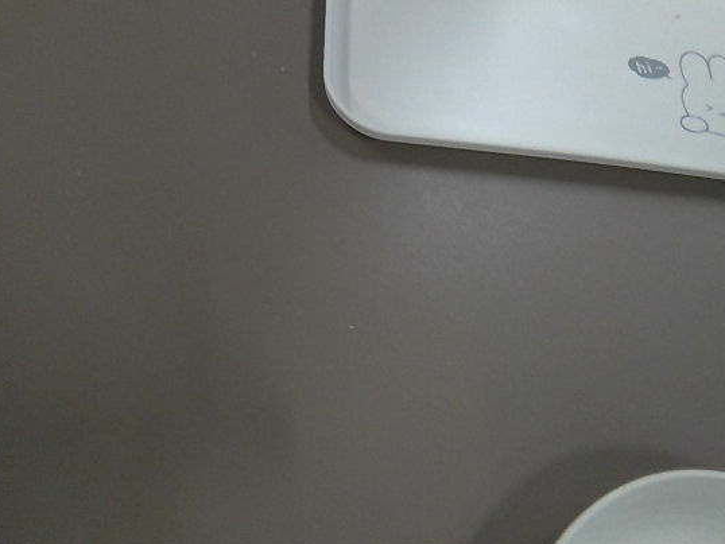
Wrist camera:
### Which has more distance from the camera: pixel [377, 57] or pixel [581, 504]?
pixel [377, 57]

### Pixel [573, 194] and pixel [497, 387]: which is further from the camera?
pixel [573, 194]

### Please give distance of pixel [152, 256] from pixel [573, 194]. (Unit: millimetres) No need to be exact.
218 millimetres

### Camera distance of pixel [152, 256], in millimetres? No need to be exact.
283 millimetres

